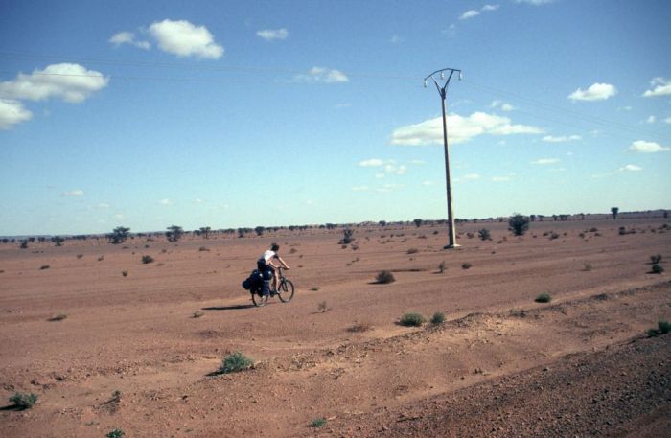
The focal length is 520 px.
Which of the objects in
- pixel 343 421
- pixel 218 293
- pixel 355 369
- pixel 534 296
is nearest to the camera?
pixel 343 421

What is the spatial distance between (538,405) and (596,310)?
9540 mm

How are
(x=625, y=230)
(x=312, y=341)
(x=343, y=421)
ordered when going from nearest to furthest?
1. (x=343, y=421)
2. (x=312, y=341)
3. (x=625, y=230)

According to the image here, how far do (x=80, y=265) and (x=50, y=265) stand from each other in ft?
9.62

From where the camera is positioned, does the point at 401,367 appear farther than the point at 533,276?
No

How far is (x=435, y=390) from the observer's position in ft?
30.7

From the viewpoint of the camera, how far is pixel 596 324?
13758mm

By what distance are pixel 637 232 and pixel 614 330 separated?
66590 mm

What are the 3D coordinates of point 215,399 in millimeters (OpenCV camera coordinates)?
(-2092, 3134, 9102)

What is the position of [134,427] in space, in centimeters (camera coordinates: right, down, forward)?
(-312, 325, 813)

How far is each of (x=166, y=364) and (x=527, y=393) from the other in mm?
7580

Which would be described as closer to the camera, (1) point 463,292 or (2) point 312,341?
(2) point 312,341

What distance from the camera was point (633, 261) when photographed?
30453 mm

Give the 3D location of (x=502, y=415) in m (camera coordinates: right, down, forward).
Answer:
(2.30, 2.71, 7.21)

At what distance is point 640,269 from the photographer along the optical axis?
25.9 metres

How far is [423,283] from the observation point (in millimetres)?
24219

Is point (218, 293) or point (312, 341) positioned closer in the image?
point (312, 341)

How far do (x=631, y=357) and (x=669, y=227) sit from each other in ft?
272

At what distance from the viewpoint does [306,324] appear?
607 inches

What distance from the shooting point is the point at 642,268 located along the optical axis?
26.3 metres

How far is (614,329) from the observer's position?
13195mm

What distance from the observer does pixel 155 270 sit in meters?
38.2

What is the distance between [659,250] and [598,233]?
3648 centimetres
